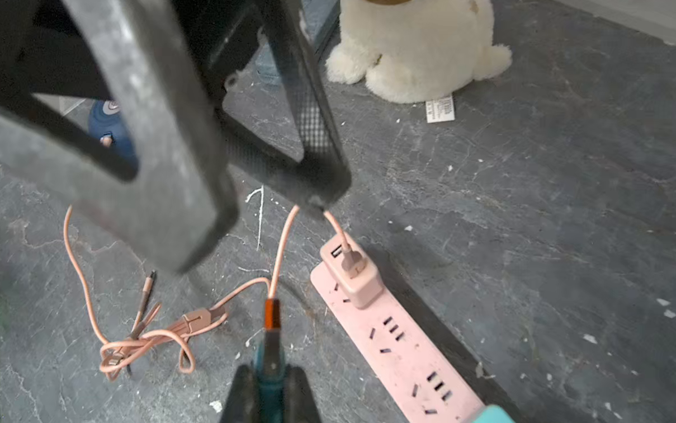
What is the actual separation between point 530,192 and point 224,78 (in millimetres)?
303

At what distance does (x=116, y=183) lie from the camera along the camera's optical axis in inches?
2.21

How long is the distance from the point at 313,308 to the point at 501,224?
171 mm

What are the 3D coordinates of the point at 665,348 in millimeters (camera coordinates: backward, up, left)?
(-294, -80, -208)

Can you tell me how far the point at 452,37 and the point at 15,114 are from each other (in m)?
0.338

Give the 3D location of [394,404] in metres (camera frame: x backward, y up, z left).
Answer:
(-0.301, -0.130, -0.038)

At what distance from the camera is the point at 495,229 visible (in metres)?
0.341

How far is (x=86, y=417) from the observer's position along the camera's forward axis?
0.329 meters

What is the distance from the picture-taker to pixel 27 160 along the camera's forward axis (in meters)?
0.059

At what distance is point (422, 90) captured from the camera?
0.378 m

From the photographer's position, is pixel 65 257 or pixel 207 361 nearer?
pixel 207 361

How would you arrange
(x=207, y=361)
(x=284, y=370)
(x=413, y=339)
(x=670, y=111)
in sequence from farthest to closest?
(x=670, y=111) → (x=207, y=361) → (x=413, y=339) → (x=284, y=370)

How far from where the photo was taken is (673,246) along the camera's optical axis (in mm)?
318

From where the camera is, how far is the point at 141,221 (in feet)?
0.184

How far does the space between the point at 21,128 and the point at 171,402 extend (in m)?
0.326

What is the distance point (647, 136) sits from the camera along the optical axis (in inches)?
13.93

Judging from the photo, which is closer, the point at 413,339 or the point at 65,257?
the point at 413,339
